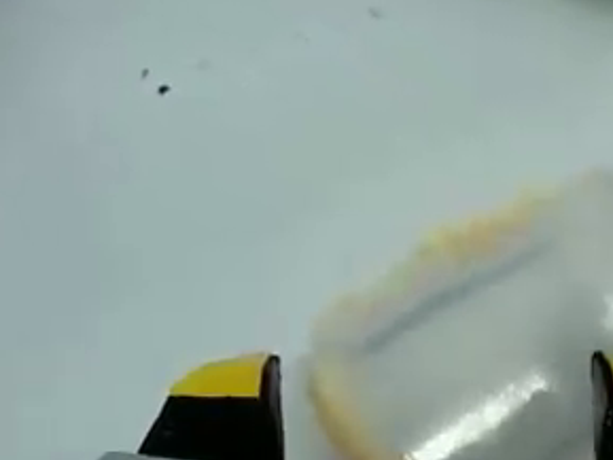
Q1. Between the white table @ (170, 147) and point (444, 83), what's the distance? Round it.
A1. 21cm

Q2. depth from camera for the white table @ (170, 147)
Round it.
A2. 31cm

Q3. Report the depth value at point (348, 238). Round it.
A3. 26cm

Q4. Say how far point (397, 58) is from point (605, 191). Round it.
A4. 20cm

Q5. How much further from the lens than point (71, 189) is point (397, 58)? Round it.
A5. 5cm

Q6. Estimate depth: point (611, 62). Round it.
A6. 33cm

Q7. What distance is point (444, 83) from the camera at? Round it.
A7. 32cm

